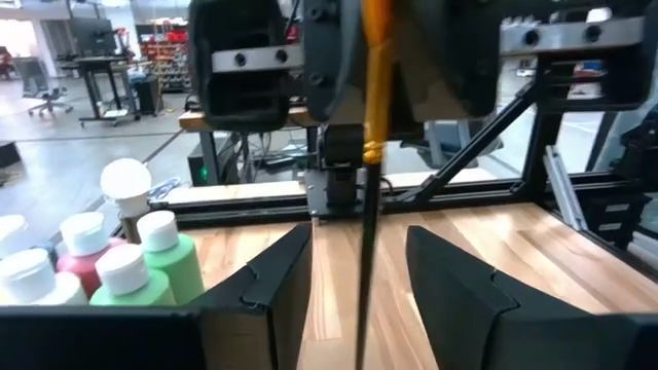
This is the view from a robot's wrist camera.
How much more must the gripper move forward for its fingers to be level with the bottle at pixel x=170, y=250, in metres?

The along-axis distance from the fingertips to the bottle at pixel x=170, y=250 works out to 0.137 metres.

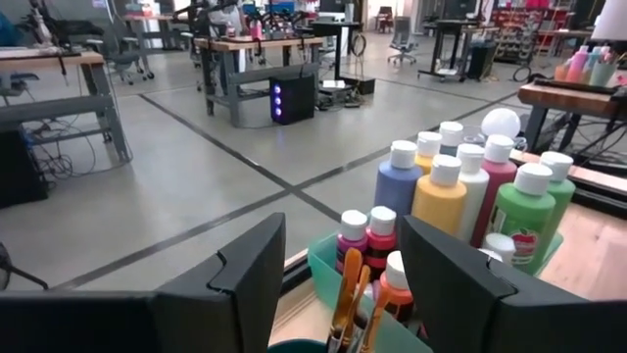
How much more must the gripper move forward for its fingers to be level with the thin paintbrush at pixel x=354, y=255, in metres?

The along-axis distance from the fingertips to the thin paintbrush at pixel x=354, y=255 works out to 0.069 metres.

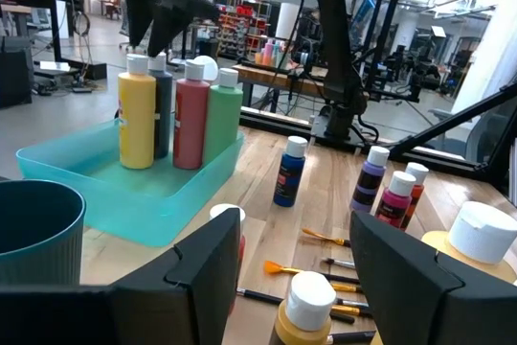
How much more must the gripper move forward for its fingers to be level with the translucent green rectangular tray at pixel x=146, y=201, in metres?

The along-axis distance from the fingertips to the translucent green rectangular tray at pixel x=146, y=201 works out to 0.181 metres.

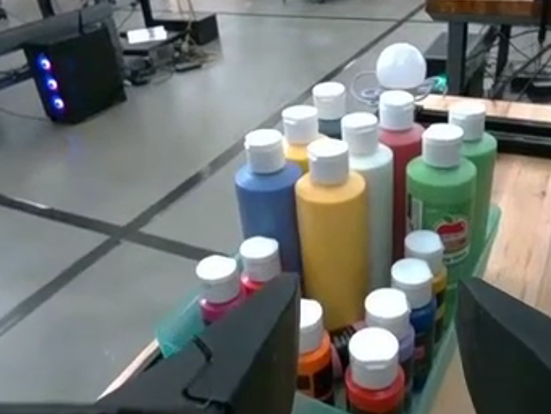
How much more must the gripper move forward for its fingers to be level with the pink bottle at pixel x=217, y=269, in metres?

The along-axis distance from the fingertips to the pink bottle at pixel x=217, y=269 works out to 0.218 metres.

